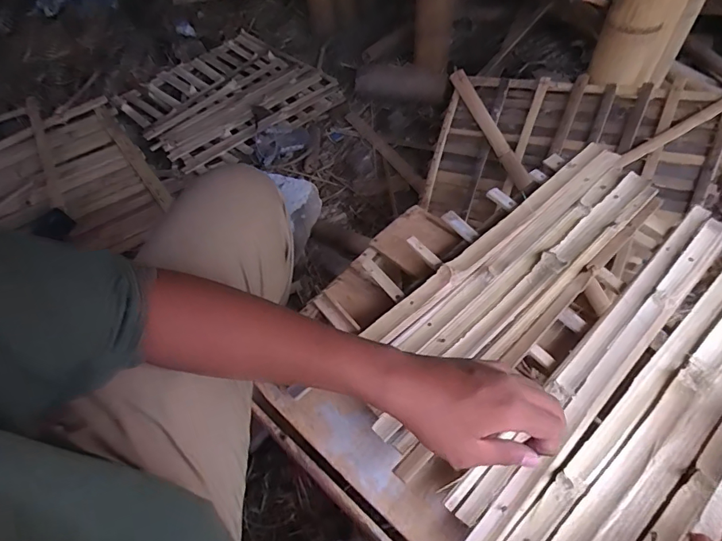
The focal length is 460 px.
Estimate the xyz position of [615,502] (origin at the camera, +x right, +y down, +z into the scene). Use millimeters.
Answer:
(238, 217, 424)

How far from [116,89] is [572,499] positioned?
1452mm

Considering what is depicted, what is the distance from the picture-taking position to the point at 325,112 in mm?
1279

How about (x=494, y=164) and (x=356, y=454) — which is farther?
(x=494, y=164)

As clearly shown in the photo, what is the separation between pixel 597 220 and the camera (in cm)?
60.6

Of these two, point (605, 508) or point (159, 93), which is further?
point (159, 93)

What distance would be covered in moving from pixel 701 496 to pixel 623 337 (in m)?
0.16

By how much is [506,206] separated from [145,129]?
1.00 metres

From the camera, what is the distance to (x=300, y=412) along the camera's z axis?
521 mm

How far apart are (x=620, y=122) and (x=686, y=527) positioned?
691 millimetres

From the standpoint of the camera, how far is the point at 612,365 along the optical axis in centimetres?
49.8

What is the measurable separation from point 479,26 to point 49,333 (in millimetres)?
1570

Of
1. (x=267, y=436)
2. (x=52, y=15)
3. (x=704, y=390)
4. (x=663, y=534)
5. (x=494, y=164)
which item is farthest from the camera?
(x=52, y=15)

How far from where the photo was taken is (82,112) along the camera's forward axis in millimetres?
1100

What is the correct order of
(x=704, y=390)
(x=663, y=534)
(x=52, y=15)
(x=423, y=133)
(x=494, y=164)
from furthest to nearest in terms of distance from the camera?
(x=52, y=15) > (x=423, y=133) > (x=494, y=164) > (x=704, y=390) > (x=663, y=534)

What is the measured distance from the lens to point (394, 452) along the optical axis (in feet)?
1.61

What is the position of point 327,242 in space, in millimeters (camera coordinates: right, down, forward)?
(-76, -64, 1036)

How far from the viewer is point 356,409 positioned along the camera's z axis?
0.52 m

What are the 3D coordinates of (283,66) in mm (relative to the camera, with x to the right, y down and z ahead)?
(-230, -607, 1359)

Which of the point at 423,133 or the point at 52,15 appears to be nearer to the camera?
the point at 423,133

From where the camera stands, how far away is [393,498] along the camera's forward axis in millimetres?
467

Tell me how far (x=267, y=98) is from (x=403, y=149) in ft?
1.36

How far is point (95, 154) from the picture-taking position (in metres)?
1.04
